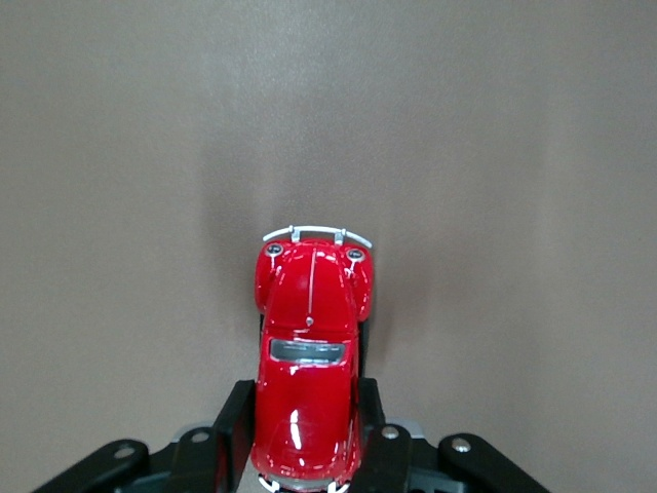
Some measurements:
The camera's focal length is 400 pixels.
is point (570, 451) nearer to camera compared to the car at (308, 359)
Yes or no?
no

Which one is more in the foreground, point (185, 459) or point (433, 280)?
point (185, 459)

How far from the camera would you say point (145, 165) is? Give it in millimeters.
158mm

How far is point (356, 269) from me, looking through this camera? Give it in millimeters.
143mm

Is point (97, 54) at less than 300mm from the camera? Yes or no?
yes

depth from camera for point (640, 382)
Give it in millimeters.
166mm

